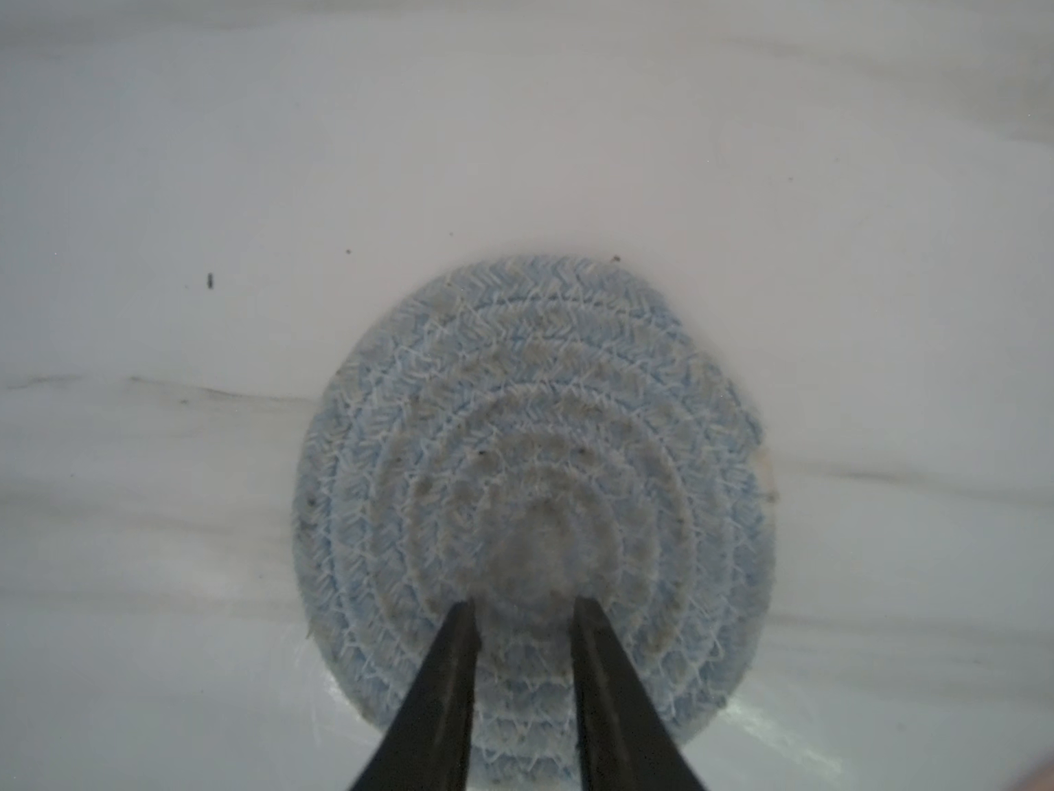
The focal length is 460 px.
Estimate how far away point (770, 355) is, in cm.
10.0
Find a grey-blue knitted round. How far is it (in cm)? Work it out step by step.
Location: (531, 422)
Endpoints: (293, 546), (773, 498)
Size in pixels = sqrt((773 - 293)^2 + (546 - 498)^2) = 482 px
Real size ≈ 10.7 cm
Distance = focal length * real size / size in pixels = 460 * 10.7 / 482 = 10.2 cm
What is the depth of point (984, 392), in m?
0.10
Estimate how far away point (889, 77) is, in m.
0.10
